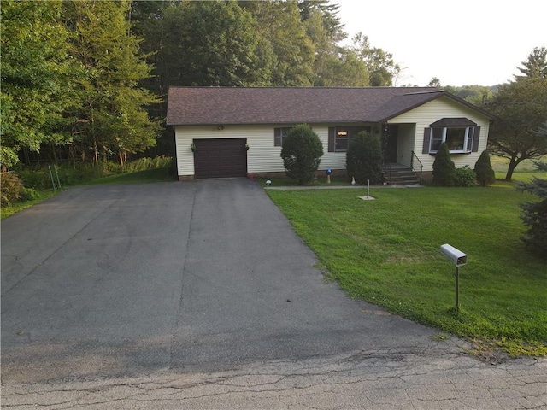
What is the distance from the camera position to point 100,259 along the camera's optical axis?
7160 millimetres

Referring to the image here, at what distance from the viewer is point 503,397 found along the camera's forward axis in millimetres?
3195

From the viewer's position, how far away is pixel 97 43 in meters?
19.5

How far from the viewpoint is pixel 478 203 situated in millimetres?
12281

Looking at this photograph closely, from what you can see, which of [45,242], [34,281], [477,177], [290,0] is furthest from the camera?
[290,0]

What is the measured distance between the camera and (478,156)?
18.0 meters

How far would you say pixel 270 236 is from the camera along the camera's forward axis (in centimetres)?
847

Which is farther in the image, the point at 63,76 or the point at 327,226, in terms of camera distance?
the point at 63,76

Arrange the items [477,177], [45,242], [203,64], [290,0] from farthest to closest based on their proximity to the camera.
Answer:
1. [290,0]
2. [203,64]
3. [477,177]
4. [45,242]

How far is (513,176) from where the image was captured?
72.1 ft

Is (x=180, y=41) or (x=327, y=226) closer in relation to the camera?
(x=327, y=226)

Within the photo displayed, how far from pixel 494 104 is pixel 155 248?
1897cm

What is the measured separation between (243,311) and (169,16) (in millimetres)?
27626

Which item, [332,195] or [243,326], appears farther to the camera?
[332,195]

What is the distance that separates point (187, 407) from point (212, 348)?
3.08ft

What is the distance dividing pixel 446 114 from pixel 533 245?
11.9 m

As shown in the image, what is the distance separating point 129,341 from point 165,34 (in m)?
27.7

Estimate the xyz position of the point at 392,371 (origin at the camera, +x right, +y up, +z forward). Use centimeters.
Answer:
(120, -168, 358)

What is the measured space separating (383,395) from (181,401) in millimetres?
1815

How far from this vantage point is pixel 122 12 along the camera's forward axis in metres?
21.5

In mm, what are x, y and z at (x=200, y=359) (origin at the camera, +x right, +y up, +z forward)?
(-785, -1658, 3822)

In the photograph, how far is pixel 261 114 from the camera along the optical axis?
58.2 feet

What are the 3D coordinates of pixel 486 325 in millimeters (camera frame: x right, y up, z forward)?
(2640, -1486, 4402)
